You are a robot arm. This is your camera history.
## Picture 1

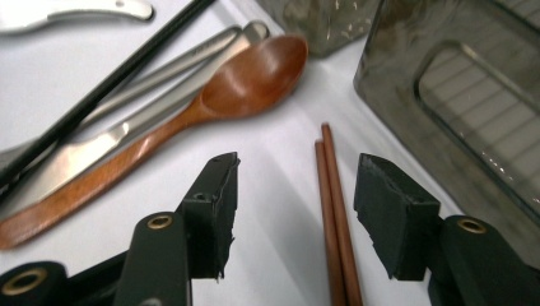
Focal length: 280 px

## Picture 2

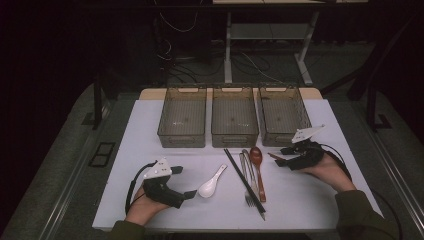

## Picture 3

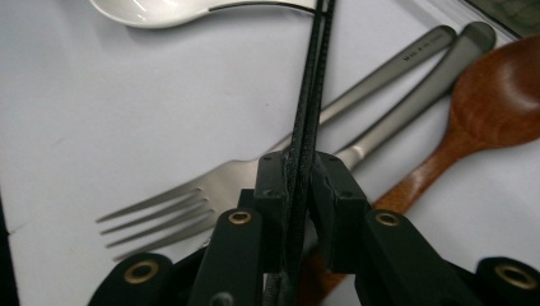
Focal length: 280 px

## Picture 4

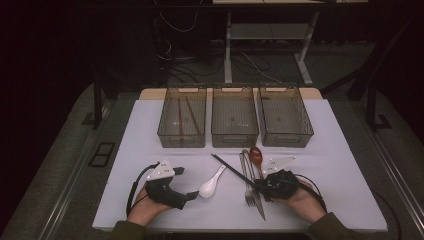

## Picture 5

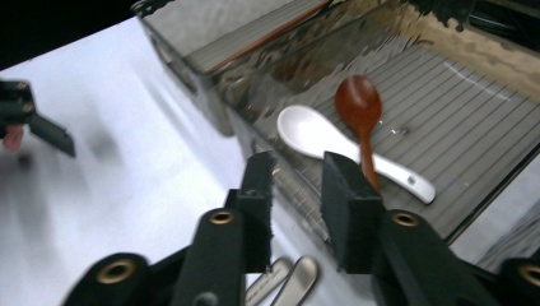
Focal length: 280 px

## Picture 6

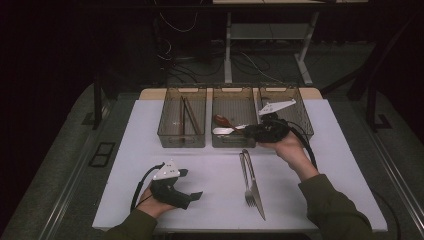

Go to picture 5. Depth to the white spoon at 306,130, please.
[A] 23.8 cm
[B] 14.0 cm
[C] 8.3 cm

[A]

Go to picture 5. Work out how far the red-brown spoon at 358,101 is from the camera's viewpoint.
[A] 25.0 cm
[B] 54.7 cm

[A]

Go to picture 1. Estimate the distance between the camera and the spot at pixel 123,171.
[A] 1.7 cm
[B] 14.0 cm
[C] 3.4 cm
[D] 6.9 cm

[B]

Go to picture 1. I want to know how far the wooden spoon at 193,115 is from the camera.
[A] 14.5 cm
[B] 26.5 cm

[A]

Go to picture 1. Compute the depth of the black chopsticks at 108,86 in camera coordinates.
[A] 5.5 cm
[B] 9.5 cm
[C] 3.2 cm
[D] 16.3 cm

[D]

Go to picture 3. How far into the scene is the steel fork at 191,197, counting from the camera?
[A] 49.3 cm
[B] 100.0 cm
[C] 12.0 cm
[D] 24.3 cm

[C]

